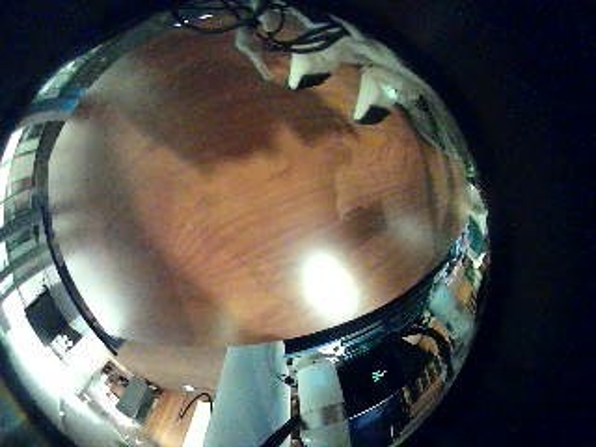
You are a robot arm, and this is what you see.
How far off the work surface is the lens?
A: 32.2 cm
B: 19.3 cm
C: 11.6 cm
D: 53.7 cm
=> C: 11.6 cm
